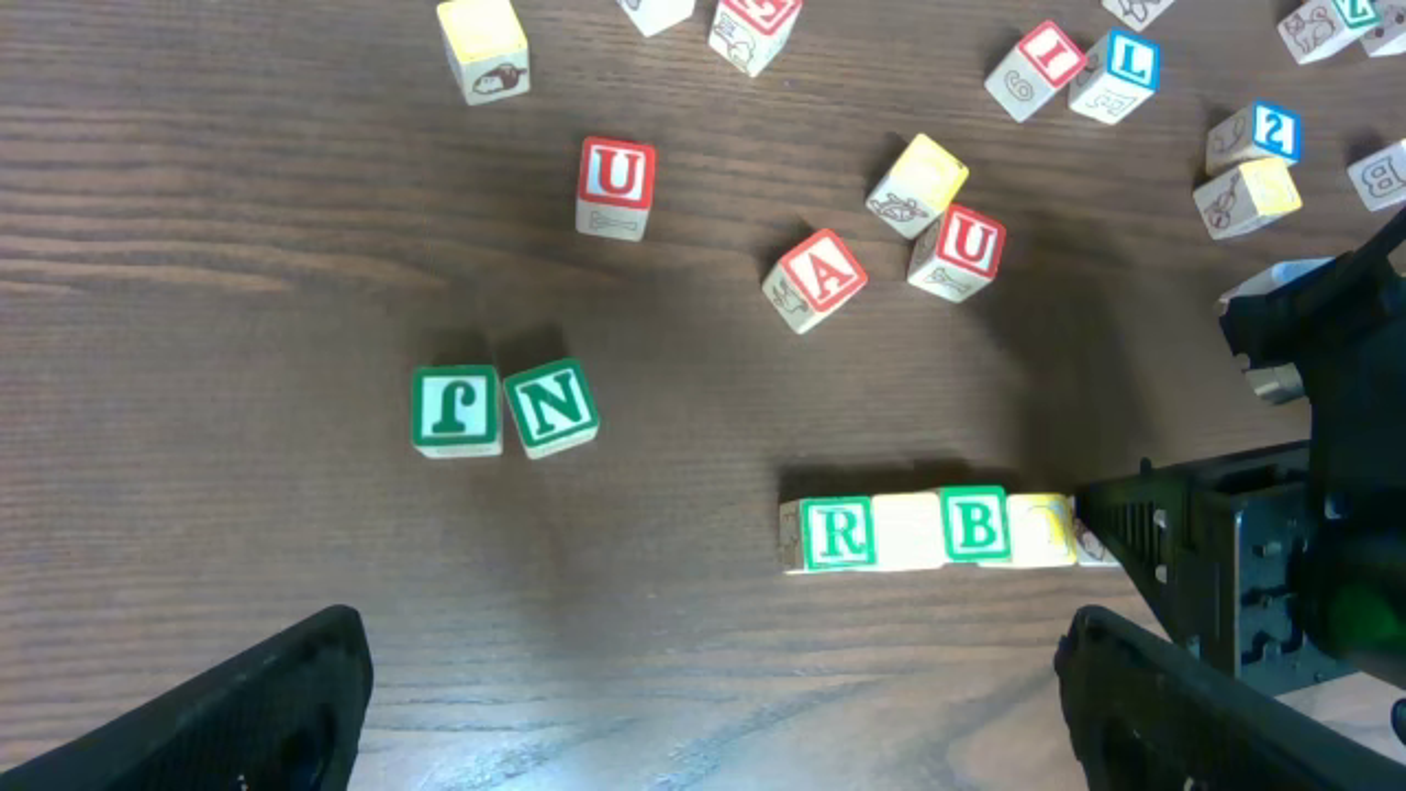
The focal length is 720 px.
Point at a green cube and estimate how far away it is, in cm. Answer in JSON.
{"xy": [455, 405], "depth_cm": 26.2}
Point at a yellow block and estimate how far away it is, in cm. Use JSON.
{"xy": [930, 172], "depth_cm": 32.2}
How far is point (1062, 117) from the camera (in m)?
0.385
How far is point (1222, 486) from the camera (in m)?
0.227
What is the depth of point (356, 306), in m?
0.292
